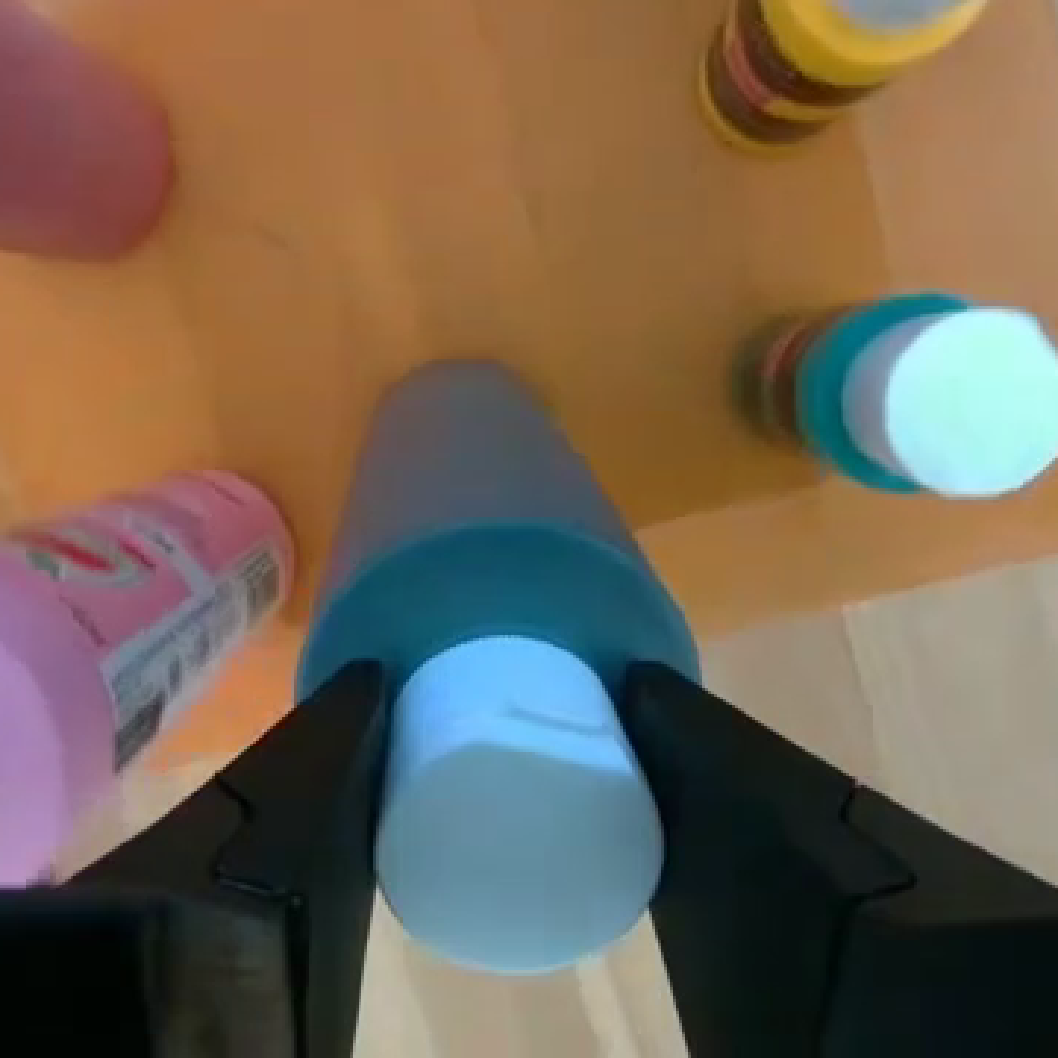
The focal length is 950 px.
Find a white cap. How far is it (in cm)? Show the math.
Position in the image: (515, 833)
Edge pixels: (520, 639), (520, 971)
Size in the image = 971 − 639 = 332 px
True size ≈ 3.1 cm
Distance from the camera = focal length × true size ÷ size in the image = 950 × 3.1 ÷ 332 = 8.9 cm
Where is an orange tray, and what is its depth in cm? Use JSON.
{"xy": [465, 192], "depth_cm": 23.3}
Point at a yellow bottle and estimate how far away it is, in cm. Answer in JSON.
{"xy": [803, 57], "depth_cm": 15.9}
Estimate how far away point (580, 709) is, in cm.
8.8
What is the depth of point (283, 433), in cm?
25.0
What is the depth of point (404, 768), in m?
0.09
